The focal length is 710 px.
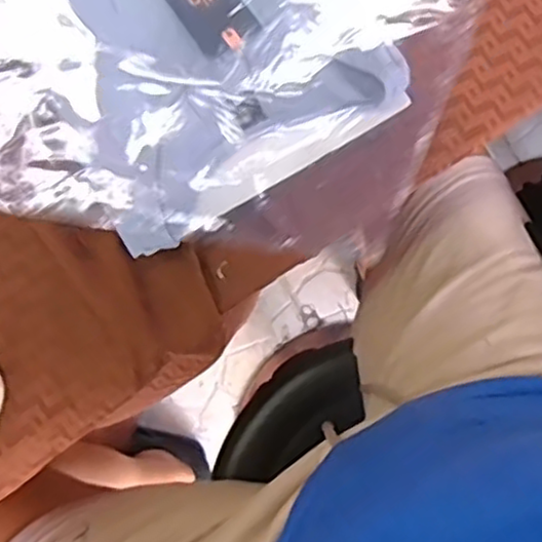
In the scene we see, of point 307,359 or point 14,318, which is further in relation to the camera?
point 307,359

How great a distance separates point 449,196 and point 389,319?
113 mm

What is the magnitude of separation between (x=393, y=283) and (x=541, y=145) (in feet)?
2.261

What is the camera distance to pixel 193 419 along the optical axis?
1.097 metres

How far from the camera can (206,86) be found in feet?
1.530

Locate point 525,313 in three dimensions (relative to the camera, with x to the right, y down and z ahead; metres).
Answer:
(0.195, 0.032, 0.536)

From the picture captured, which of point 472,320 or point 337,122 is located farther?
point 472,320

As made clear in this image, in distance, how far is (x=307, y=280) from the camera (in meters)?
1.121

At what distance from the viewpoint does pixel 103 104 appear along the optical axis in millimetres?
452

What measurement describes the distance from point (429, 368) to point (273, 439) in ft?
0.551

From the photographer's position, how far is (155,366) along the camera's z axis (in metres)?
0.483

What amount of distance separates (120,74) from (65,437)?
0.239m

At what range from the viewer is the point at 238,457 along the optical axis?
2.091 feet

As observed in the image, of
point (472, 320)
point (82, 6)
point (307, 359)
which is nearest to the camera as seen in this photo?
point (82, 6)

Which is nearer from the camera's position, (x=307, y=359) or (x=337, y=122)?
(x=337, y=122)

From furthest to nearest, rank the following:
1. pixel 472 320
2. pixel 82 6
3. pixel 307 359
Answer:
1. pixel 307 359
2. pixel 472 320
3. pixel 82 6

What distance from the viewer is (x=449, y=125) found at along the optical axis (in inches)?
19.21

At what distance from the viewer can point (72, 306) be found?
476 mm

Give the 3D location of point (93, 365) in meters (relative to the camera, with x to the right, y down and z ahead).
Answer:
(-0.115, 0.061, 0.481)

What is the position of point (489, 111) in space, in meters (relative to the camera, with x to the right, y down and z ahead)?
(0.155, -0.113, 0.489)

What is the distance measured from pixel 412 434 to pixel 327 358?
0.187 m

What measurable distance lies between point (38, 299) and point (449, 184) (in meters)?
0.331

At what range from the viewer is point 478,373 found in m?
0.533
